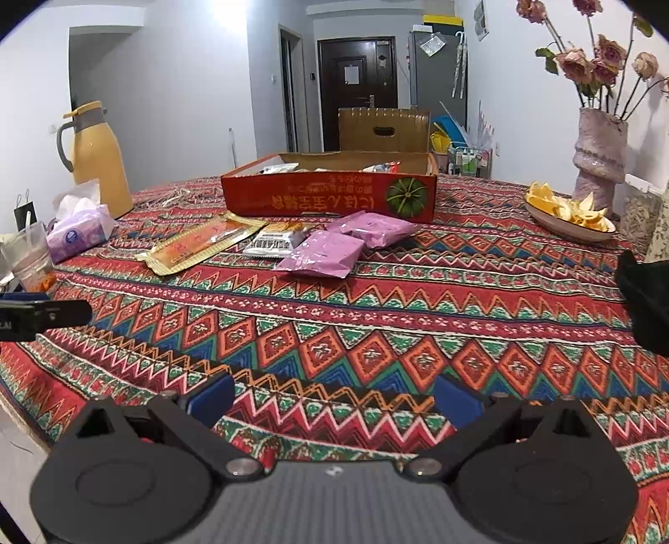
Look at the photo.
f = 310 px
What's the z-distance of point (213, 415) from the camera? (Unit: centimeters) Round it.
about 11 cm

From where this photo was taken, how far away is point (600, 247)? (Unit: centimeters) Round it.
about 35 cm

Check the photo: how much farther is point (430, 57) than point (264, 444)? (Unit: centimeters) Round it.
about 202 cm

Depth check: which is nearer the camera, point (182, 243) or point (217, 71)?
point (182, 243)

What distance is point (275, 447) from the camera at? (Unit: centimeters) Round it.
about 16 cm

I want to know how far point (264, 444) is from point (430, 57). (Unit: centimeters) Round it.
about 328 cm

